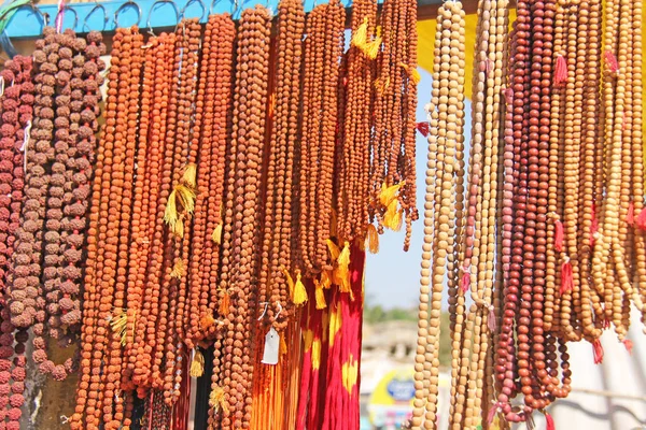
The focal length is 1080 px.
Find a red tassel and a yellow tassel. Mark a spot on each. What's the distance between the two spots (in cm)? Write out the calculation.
Red tassel: pixel (593, 225), depth ≈ 103.9 cm
Yellow tassel: pixel (345, 269), depth ≈ 114.7 cm
Gap across the image ≈ 24.1 cm
Depth gap = 114.7 - 103.9 = 10.8 cm
Total distance = √(gap across the image² + depth gap²) = √(24.1² + 10.8²) = 26.4 cm
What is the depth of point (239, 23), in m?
1.241
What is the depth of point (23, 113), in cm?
128.6
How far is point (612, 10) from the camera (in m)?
1.071
